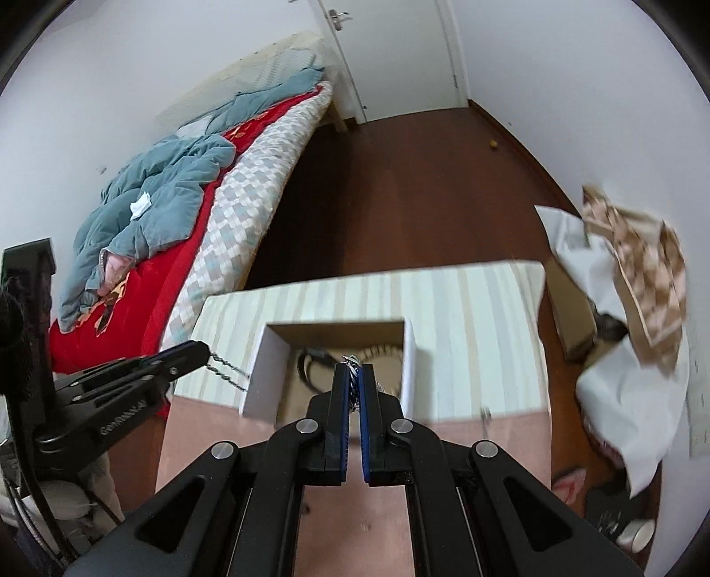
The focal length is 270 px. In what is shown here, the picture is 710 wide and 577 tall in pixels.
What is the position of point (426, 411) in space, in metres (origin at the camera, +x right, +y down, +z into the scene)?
(0.084, 0.125, 0.286)

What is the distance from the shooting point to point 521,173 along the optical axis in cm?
109.9

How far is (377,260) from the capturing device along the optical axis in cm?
104.6

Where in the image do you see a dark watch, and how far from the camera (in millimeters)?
(313, 362), 363 millimeters

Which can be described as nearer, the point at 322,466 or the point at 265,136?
the point at 322,466

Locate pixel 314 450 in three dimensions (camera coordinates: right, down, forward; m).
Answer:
(-0.011, 0.043, 0.071)

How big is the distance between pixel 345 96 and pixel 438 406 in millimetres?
2276

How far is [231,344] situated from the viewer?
42.7 centimetres

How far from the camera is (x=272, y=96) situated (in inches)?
52.51

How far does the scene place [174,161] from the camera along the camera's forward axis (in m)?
0.785

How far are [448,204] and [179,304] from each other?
1094 millimetres

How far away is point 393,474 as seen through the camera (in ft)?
0.206

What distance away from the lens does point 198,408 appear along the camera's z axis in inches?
14.76

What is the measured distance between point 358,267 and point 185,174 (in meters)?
0.716

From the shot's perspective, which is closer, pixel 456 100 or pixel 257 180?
pixel 257 180

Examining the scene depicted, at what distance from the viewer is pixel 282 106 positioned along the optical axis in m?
1.194

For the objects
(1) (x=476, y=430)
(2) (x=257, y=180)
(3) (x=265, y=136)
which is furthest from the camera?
(3) (x=265, y=136)

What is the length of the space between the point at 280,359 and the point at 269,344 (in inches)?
1.26
